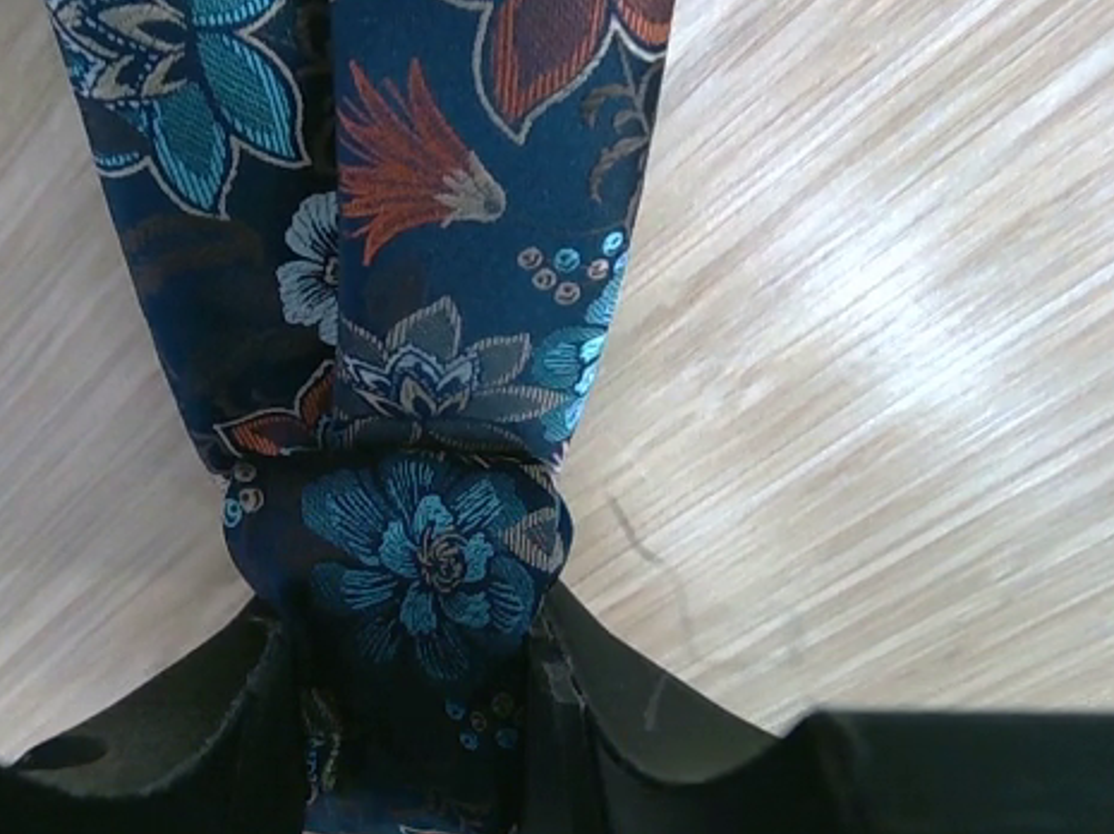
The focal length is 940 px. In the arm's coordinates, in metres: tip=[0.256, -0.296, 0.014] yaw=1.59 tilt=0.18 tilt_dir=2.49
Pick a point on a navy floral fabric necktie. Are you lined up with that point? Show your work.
Navy floral fabric necktie: at (365, 65)
Going straight down, the gripper lands at: (417, 540)
Error right in the image ≈ -0.005 m
Error up in the image ≈ 0.081 m
Image right, in the arm's axes = (cos(yaw), sin(yaw)) = (cos(1.59), sin(1.59)) = (-0.019, 1.000)
Image up, in the arm's axes = (-sin(yaw), cos(yaw)) = (-1.000, -0.019)
Move = error right * image right + error up * image up = -0.005 * (-0.019, 1.000) + 0.081 * (-1.000, -0.019) = (-0.081, -0.007) m
Target = tip + move = (0.256, -0.296) + (-0.081, -0.007) = (0.175, -0.303) m
Length of the move = sqrt((-0.081)^2 + (-0.007)^2) = 0.081 m
Lined up (within 0.02 m)? 0.081 >= 0.02, so no
